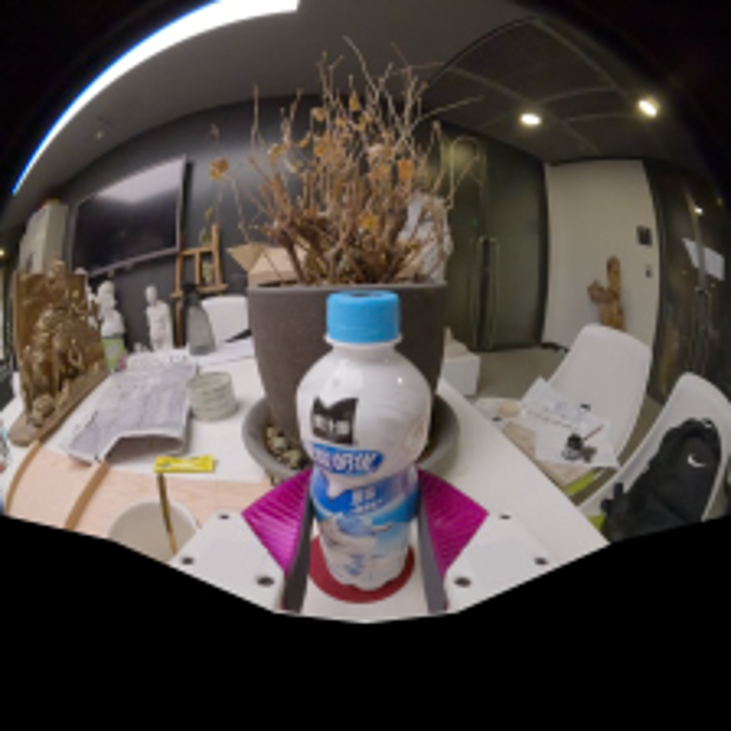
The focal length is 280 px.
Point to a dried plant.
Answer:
(354,164)

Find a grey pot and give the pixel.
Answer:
(282,344)

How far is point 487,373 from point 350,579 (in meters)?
2.69

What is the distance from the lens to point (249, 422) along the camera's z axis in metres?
0.33

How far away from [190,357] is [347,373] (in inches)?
30.54

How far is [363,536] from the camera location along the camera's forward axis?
0.12 m

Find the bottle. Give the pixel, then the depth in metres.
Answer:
(363, 442), 0.096 metres

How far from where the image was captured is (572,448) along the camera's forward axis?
24.65 inches

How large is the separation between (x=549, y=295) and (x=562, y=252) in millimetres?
644

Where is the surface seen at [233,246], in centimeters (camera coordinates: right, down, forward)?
(-109.6, -96.1, 200.5)

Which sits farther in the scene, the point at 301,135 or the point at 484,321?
the point at 484,321

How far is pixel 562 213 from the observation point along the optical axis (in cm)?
262.2

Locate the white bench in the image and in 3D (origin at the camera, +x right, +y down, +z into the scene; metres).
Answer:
[546, 513], at (0.187, 0.157, 0.221)

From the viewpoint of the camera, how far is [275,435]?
0.34 metres

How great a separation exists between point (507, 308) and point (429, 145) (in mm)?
2066

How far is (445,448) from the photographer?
0.948 ft

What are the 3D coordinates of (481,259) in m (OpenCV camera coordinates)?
(1.243, -1.140, 2.791)

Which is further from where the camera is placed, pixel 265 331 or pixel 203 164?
pixel 203 164

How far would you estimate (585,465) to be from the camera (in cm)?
59.6

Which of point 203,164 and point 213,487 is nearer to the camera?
point 213,487

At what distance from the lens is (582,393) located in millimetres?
873
